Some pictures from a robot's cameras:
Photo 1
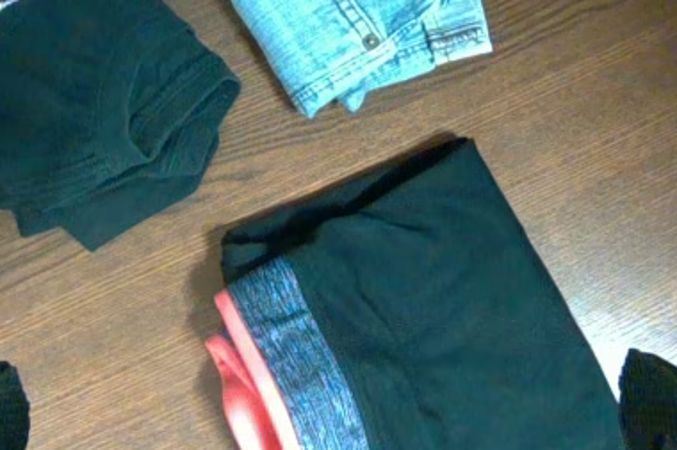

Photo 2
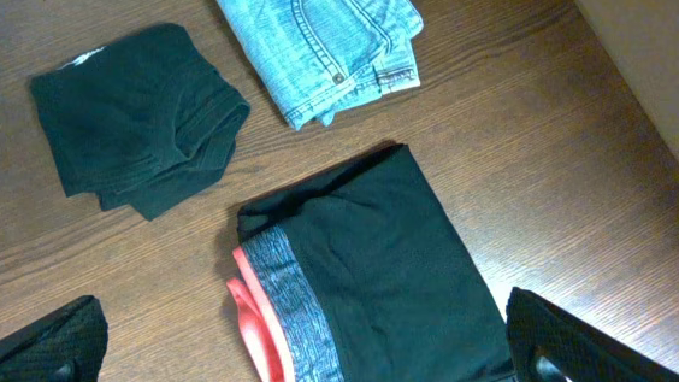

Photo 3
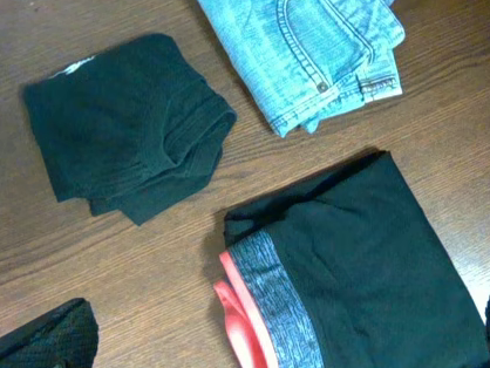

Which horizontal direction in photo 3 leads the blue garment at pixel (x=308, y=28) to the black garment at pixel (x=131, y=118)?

Left.

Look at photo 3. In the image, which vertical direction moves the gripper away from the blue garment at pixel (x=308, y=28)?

Down.

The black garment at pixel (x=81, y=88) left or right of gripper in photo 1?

Left.

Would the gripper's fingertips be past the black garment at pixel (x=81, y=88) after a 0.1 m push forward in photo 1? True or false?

False.

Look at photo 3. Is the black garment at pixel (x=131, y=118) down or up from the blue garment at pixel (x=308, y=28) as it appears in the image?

Down.

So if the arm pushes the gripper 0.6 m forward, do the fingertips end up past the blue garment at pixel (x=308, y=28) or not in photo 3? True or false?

True.

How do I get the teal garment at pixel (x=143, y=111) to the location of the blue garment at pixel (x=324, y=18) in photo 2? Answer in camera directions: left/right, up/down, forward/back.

Right: 0.158 m / up: 0.086 m / forward: 0.015 m.

